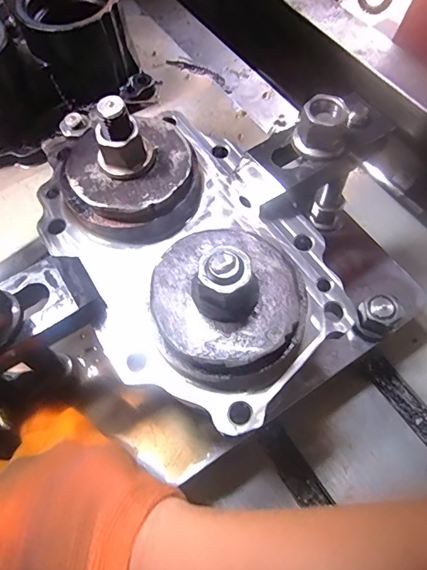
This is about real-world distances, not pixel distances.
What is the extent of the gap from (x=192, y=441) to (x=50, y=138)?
0.278 metres

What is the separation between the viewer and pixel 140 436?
274 mm

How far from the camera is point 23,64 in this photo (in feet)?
1.249

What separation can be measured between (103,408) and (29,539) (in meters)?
0.113

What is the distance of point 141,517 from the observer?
0.562 ft

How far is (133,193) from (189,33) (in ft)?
1.293

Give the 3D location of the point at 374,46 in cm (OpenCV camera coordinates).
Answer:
(22.4, -33.1, 59.3)

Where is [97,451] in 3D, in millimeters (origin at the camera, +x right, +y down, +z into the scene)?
(-55, 79, 203)

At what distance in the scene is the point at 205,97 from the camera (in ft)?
1.371

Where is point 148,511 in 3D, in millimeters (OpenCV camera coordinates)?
(-27, 92, 174)

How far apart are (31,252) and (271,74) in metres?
0.532

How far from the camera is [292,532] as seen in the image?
0.164m

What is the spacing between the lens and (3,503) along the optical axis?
0.175 meters

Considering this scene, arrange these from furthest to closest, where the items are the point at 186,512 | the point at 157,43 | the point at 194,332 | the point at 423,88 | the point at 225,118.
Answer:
the point at 423,88
the point at 157,43
the point at 225,118
the point at 194,332
the point at 186,512

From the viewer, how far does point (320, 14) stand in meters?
0.646

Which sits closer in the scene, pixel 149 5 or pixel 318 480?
pixel 318 480

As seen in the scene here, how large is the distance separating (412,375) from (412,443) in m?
0.052

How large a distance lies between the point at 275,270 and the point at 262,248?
15 mm

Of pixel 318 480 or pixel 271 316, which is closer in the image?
pixel 271 316

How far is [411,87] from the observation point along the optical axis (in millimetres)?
567

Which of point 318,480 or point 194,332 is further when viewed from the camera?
point 318,480

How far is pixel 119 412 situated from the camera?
0.281 meters

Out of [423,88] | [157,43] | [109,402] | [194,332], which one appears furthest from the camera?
[423,88]
